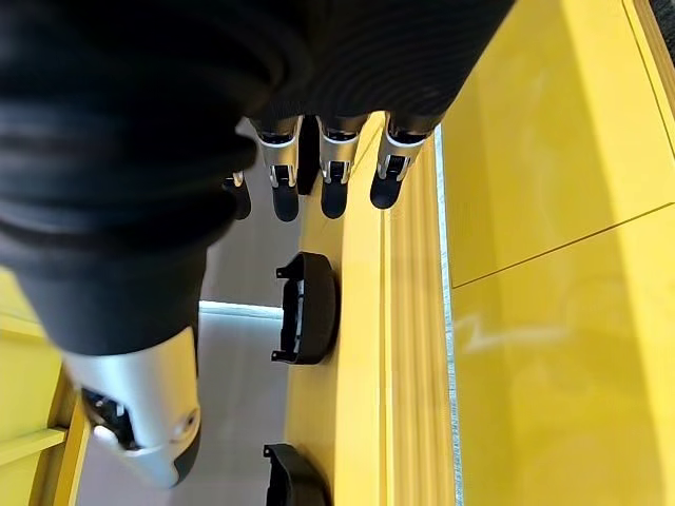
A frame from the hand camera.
the spot at pixel (x=524, y=447) vs the spot at pixel (x=419, y=76) closest = the spot at pixel (x=419, y=76)
camera-to-spot at pixel (x=520, y=56) distance = 547mm
camera proximity the spot at pixel (x=170, y=180) vs the spot at pixel (x=320, y=369) = the spot at pixel (x=170, y=180)
line length the spot at pixel (x=627, y=171) to the spot at pixel (x=320, y=369) = 431mm
the spot at pixel (x=598, y=369) observed depth = 376mm
